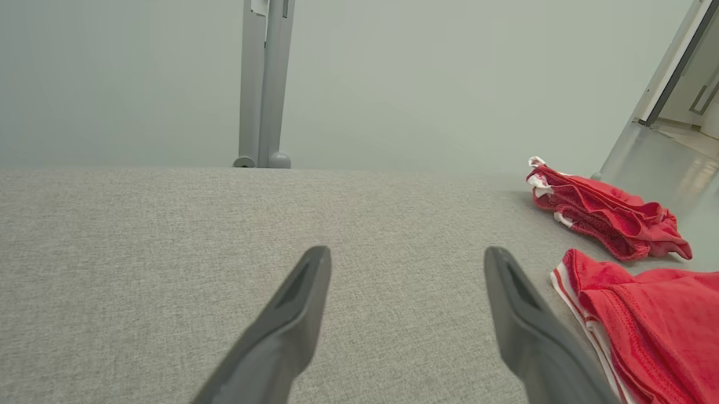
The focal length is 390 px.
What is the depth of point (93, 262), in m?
0.20
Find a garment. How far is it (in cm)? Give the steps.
Pixel: (606, 213)
Edge pixels: (598, 239), (618, 188)
Size in pixels = √((618 − 598)² + (239 − 188)²) = 55 px
True size ≈ 5.4 cm
Distance = focal length × true size ÷ size in pixels = 390 × 5.4 ÷ 55 = 38.3 cm
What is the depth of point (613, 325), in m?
0.25
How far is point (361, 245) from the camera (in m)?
0.28
